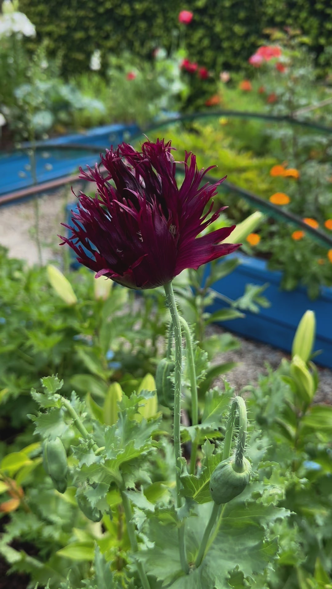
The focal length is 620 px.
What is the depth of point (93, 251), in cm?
33.5
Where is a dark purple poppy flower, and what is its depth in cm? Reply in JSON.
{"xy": [146, 217], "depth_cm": 32.7}
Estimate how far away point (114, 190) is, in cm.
33.9
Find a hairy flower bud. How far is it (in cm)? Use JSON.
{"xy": [228, 480], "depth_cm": 32.8}
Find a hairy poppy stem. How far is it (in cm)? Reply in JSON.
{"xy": [178, 411], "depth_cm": 37.2}
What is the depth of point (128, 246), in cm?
33.5
